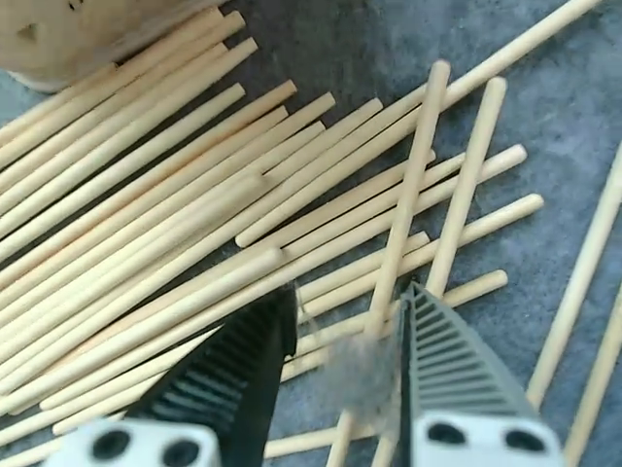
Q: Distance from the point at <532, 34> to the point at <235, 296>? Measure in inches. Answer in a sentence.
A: I'd say 5.0 inches.
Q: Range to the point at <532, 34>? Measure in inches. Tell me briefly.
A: Roughly 5.3 inches.
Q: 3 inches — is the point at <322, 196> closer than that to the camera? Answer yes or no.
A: No.
